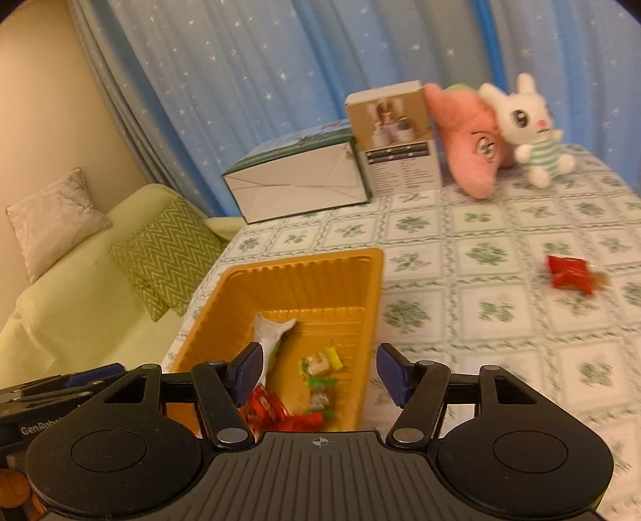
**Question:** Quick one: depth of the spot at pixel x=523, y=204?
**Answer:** 37.2 centimetres

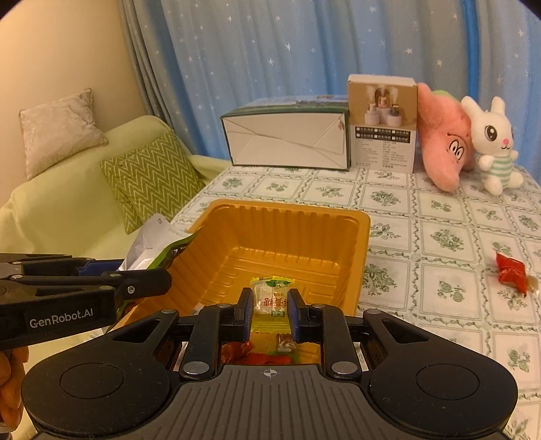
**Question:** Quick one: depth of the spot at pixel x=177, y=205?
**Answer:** 109.8 centimetres

